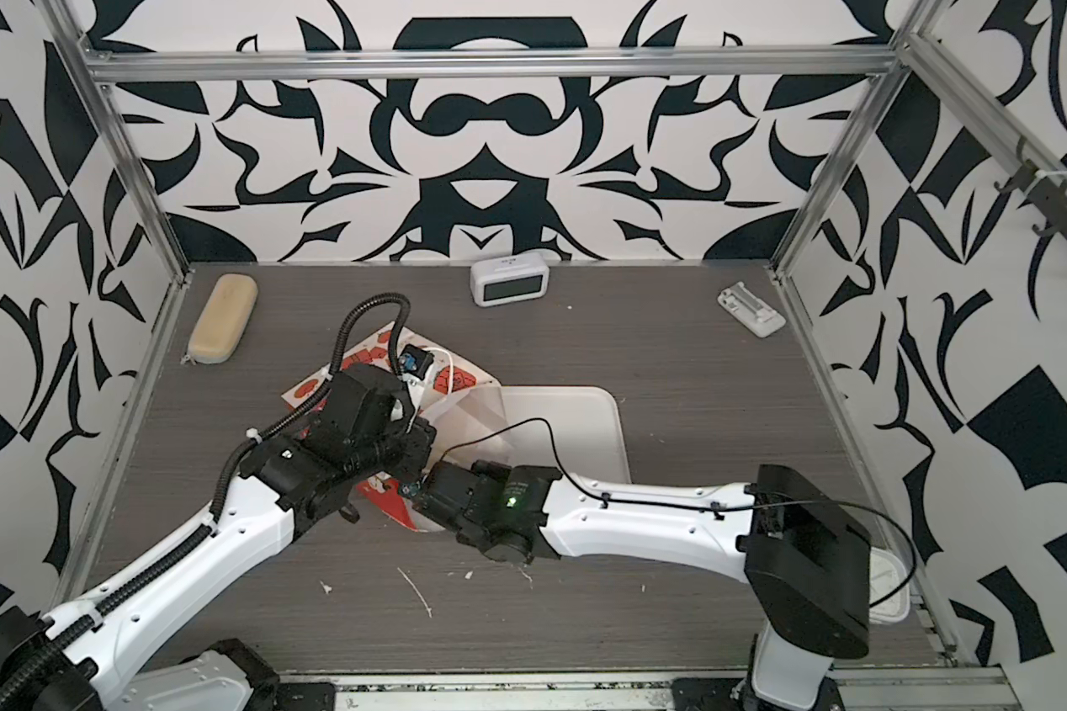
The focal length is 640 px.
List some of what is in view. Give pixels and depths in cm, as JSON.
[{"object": "beige glasses case", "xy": [220, 325], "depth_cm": 110.3}, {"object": "white digital clock", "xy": [504, 280], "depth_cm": 113.0}, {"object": "small white device", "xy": [742, 302], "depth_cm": 116.2}]
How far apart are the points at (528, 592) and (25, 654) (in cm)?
59.7
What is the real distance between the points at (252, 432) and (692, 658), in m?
0.61
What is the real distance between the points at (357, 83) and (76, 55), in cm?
40.2
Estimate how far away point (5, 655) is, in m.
0.40
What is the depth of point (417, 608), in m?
0.83
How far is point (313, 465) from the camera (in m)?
0.56
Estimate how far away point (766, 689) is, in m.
0.63
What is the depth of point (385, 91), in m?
1.01
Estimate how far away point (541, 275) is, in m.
1.14
